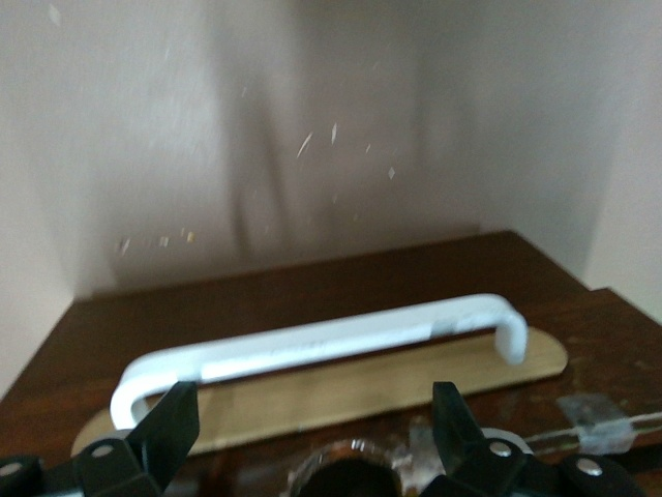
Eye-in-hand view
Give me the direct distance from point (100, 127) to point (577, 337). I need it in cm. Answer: 30.0
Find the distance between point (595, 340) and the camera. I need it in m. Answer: 0.211
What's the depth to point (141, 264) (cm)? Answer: 28.7
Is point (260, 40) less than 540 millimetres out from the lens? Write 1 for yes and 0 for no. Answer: 1
